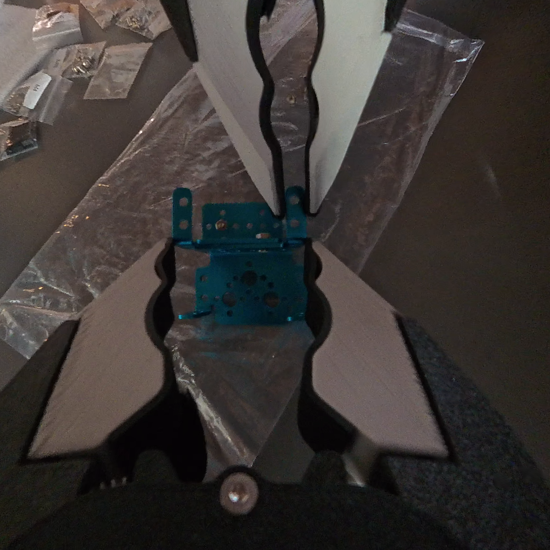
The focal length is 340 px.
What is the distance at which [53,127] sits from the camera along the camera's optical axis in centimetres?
24.1

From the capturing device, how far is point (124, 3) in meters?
0.289

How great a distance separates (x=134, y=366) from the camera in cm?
7.4

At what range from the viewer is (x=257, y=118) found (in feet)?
0.400

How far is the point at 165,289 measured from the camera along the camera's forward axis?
0.099 metres

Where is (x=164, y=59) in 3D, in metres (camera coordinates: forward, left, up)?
(0.254, 0.087, 0.166)

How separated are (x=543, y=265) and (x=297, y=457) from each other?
14.0 cm

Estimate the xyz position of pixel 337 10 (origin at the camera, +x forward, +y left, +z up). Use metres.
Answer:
(0.105, -0.018, 0.080)

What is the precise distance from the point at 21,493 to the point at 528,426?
168mm

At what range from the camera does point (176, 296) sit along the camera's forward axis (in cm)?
17.9

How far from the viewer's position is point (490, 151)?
0.631ft

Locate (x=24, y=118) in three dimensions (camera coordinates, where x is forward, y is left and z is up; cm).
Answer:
(24.6, 19.5, 12.2)

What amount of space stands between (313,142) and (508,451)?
0.333ft

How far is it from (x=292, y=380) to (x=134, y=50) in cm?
27.8

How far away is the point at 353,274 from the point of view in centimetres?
11.2

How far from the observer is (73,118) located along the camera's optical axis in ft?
0.794
